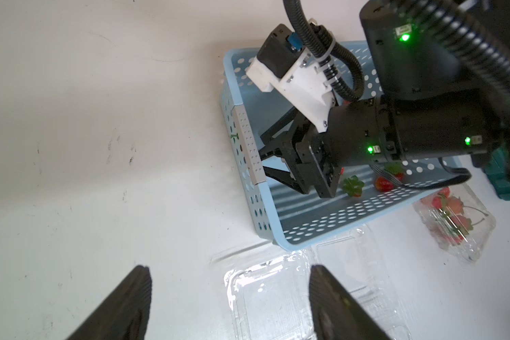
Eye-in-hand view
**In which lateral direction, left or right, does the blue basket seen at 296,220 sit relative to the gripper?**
right

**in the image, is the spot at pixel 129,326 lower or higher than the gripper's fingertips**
lower

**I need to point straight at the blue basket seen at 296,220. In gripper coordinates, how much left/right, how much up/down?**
8.7 centimeters right and 13.1 centimeters down

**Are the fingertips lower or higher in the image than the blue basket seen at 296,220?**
lower

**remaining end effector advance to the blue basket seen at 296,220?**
about 16.7 centimeters

